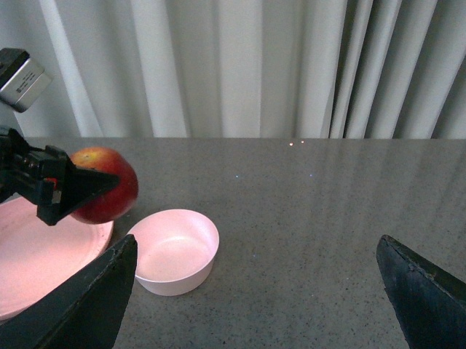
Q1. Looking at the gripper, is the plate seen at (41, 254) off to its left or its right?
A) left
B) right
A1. A

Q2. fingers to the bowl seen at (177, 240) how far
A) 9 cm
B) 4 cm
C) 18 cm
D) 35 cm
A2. D

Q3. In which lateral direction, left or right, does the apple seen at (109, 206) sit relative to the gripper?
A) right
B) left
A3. B

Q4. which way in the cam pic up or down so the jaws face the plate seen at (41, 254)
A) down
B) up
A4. A

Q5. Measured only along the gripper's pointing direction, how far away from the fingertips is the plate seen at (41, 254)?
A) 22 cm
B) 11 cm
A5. A

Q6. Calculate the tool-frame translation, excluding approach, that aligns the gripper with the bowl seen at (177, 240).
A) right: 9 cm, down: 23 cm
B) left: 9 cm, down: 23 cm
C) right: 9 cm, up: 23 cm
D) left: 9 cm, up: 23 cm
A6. B

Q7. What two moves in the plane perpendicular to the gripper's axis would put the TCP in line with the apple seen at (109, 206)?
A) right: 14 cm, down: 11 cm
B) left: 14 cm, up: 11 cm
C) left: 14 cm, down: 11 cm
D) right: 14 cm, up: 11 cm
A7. C

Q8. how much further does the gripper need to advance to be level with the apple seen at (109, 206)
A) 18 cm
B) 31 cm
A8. A

